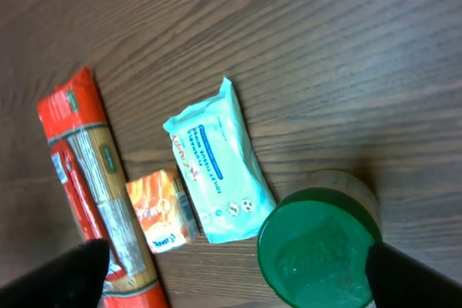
Give the horizontal offset in the image from the fingertips to the green-lidded jar. Use cm. Just the number. Positive means right.
4.2
left or right to line up w/ the orange packet located at column 158, row 196?
left
distance left right from fingers to the teal pack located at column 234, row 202, in cm? Just the number. Count right as positive.
-0.4
From the camera, how far is the green-lidded jar, in cm? Just the number.
14.2
